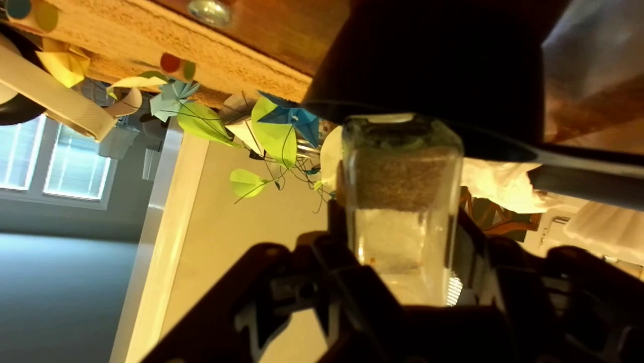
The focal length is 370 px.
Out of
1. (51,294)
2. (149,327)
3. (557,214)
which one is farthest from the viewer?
(51,294)

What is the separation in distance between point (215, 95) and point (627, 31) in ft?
1.320

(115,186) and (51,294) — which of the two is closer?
(51,294)

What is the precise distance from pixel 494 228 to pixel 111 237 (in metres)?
4.652

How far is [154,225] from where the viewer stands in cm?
163.0

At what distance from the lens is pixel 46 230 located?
4.263 m

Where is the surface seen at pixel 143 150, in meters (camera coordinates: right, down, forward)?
(-2.234, -0.394, 4.554)

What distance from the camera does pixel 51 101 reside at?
383 millimetres

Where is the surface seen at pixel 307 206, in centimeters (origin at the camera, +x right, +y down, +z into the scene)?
(-8.9, 12.2, 191.0)

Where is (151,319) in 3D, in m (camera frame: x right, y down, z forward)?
(-0.743, 0.587, 1.585)

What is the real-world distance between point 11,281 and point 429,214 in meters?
4.469

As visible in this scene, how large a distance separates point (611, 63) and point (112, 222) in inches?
206.06

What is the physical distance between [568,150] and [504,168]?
0.647 ft

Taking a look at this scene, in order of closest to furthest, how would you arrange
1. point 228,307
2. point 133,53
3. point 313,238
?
point 228,307, point 313,238, point 133,53

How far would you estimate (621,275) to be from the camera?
0.107 m

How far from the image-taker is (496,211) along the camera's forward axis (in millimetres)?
1330

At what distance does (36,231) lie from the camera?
422.4 centimetres

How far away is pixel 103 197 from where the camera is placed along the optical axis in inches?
175.75

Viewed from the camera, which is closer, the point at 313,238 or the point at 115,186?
the point at 313,238

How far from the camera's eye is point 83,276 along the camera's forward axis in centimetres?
375.2

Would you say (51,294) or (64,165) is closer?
(51,294)

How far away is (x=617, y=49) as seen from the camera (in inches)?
5.04

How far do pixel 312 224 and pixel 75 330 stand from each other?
2.556 m
